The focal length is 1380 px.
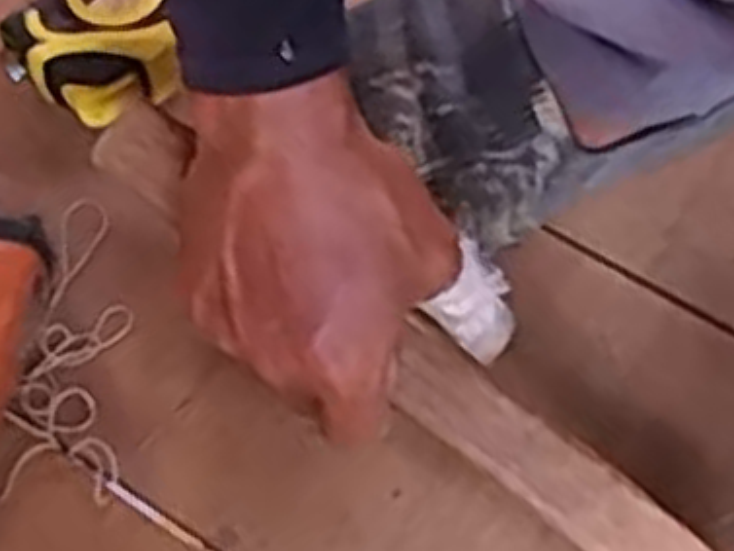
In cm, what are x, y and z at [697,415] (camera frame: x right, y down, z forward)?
(12.9, 5.5, 57.9)

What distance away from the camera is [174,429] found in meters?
0.56

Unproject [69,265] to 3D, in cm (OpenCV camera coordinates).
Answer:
(-12.8, -0.4, 58.1)

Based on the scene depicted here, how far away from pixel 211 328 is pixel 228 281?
0.03 meters

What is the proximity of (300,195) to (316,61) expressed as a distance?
4.7cm

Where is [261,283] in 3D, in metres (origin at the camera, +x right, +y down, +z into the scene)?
(-0.037, 0.003, 0.476)

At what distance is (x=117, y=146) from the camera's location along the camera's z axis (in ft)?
1.73

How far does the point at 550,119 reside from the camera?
21.50 inches

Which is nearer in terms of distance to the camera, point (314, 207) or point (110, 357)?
point (314, 207)

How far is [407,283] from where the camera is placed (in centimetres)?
48.8

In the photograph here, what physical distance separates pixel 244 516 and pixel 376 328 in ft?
0.37

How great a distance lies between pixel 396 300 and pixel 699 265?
177 millimetres

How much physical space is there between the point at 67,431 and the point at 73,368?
2.7cm

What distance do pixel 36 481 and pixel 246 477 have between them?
84mm

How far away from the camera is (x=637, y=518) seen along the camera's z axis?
0.52 meters

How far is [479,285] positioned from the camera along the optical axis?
52.8 cm

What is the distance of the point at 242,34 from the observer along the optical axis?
444mm

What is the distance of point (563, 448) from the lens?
1.722ft

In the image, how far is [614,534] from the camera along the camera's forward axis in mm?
522
